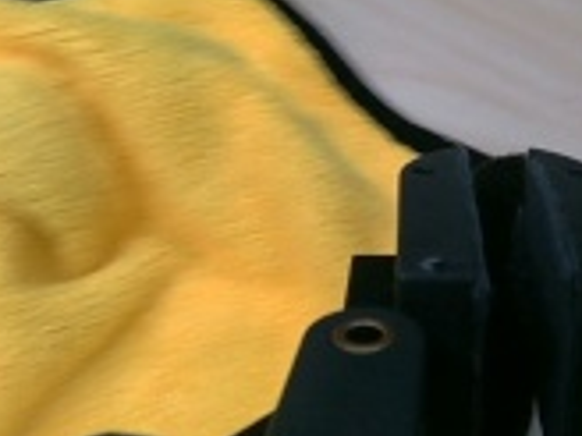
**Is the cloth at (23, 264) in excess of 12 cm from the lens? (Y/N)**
Y

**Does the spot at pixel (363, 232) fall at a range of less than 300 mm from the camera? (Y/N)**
Y

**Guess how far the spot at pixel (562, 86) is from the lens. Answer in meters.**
0.233 m

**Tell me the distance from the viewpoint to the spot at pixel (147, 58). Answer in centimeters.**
20.2 cm

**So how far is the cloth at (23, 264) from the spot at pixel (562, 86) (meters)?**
0.161 m

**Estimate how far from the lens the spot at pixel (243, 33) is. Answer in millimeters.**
241 mm

